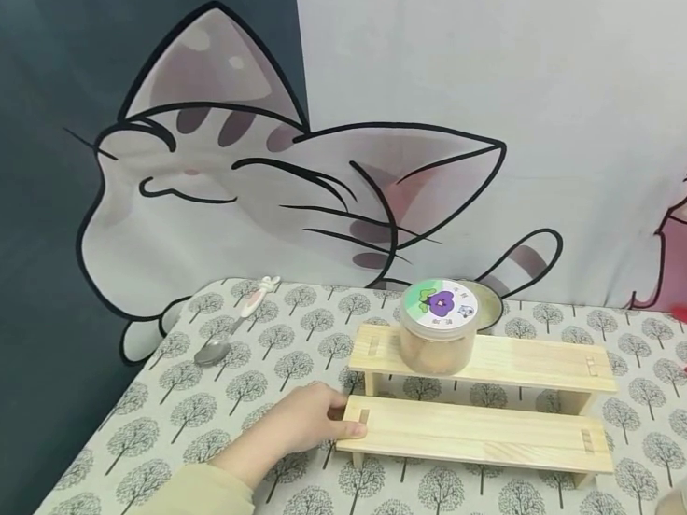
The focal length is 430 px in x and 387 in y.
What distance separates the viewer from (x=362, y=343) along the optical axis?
0.516m

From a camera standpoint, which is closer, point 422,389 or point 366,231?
point 422,389

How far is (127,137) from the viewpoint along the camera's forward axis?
59.4cm

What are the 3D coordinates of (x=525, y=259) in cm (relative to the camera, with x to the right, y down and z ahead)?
(28.2, 0.4, 63.9)

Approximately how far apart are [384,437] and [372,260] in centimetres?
30.6

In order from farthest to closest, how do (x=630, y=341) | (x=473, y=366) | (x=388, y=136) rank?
(x=630, y=341) → (x=388, y=136) → (x=473, y=366)

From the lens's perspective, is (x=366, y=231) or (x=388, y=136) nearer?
(x=388, y=136)

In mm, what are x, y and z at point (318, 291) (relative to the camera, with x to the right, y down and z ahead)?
(-37, 62, 751)

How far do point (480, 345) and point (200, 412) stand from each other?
1.163 feet

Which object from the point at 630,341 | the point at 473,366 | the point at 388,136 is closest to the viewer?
the point at 473,366

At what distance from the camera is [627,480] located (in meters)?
0.446

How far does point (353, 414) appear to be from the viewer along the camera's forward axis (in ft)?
1.660

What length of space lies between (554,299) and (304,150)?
1.544 feet

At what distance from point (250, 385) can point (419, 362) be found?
25.2 centimetres

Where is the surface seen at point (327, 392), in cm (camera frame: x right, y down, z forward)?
(-1.4, 15.7, 47.7)

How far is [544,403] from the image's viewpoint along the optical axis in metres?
0.543

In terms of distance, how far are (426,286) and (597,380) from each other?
0.225 meters

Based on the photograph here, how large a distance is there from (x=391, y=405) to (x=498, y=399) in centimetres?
15.4

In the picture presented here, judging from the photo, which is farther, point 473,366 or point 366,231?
point 366,231

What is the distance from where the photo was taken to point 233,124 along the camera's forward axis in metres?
0.591

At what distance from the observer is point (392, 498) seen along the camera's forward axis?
1.566 feet

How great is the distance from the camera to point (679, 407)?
0.512 m

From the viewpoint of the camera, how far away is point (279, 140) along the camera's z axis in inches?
23.24
